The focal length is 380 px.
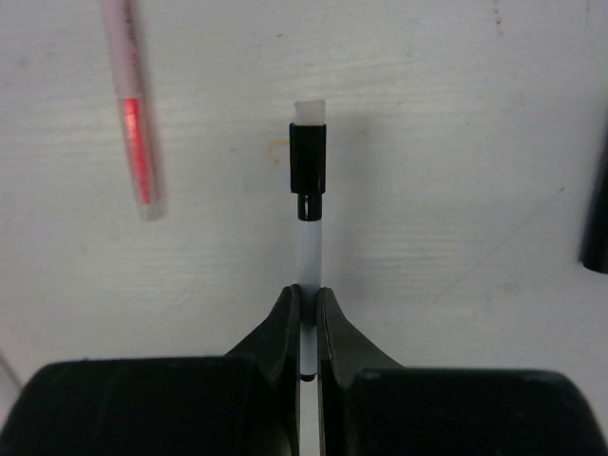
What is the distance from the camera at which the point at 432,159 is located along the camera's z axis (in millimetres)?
165

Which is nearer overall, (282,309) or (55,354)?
(282,309)

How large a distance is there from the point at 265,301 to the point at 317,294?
0.062 meters

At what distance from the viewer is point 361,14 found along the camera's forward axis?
0.152 meters

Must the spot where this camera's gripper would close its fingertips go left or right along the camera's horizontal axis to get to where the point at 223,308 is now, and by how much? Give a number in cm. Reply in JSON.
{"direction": "left", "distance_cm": 4.3}

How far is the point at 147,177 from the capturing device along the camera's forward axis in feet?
0.558

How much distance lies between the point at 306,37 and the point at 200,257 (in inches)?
4.33

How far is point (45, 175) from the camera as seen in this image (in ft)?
0.570

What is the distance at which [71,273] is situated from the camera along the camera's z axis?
0.186 meters

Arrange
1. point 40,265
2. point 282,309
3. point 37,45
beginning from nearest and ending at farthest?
point 282,309, point 37,45, point 40,265

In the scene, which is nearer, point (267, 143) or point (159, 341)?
point (267, 143)

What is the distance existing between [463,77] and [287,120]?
0.077 metres

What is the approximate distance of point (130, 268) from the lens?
18.4 cm

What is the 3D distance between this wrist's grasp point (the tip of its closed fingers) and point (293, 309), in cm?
3.7

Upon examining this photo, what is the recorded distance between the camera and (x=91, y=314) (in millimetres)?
191

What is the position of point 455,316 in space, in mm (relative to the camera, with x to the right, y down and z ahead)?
(71, 41, 183)

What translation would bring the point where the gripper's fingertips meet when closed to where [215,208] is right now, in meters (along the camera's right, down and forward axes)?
(-0.044, -0.030, 0.025)

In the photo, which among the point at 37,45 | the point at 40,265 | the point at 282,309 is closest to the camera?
the point at 282,309

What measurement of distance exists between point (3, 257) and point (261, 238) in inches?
5.17

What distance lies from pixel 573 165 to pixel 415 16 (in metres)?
0.095

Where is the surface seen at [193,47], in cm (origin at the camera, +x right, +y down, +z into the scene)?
(-5.0, -7.9, 15.8)

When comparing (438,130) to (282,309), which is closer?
(282,309)

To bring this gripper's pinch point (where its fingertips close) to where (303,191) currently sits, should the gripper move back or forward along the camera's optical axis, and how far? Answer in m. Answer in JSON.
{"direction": "back", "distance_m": 0.023}

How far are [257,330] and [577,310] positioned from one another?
0.167 m

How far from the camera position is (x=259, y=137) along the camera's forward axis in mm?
166

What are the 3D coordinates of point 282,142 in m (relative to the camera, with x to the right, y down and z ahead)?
(-0.013, -0.041, 0.166)

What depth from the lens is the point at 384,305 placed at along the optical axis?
0.183 metres
